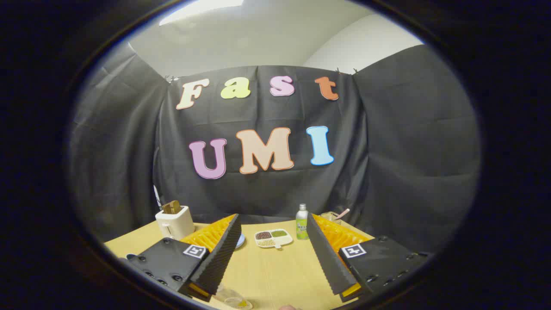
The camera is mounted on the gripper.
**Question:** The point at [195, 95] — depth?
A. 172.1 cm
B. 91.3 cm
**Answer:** B.

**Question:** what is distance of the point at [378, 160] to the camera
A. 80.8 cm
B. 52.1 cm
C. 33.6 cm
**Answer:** A.

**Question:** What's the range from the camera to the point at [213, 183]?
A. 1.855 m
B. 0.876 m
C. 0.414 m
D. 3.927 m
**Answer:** B.

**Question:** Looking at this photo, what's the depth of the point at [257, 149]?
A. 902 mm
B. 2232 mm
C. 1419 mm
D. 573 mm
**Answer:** A.

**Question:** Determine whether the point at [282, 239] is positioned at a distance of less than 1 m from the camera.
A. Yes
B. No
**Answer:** A.

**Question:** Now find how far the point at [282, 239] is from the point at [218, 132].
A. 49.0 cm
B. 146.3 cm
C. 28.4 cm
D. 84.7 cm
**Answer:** D.

